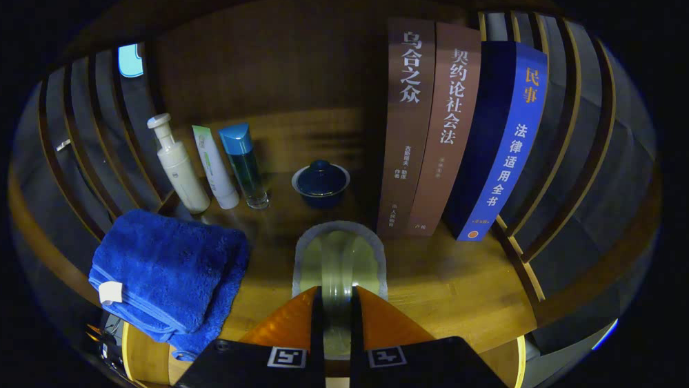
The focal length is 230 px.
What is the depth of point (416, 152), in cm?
19.2
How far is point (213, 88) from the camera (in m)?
0.278
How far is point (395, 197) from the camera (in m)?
0.232
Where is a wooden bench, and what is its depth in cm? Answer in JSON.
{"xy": [443, 286], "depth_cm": 21.0}
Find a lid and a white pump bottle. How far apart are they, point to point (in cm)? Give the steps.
Lid: pixel (321, 183), depth: about 28.6 cm
White pump bottle: pixel (178, 163), depth: about 25.4 cm
Difference across the image: about 20.4 cm
Depth difference = 28.6 - 25.4 = 3.2 cm
Straight-line distance = sqrt(difference across the image^2 + depth difference^2) = sqrt(20.4^2 + 3.2^2) = 20.6 cm
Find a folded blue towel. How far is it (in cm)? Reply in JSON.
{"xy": [167, 273], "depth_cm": 16.0}
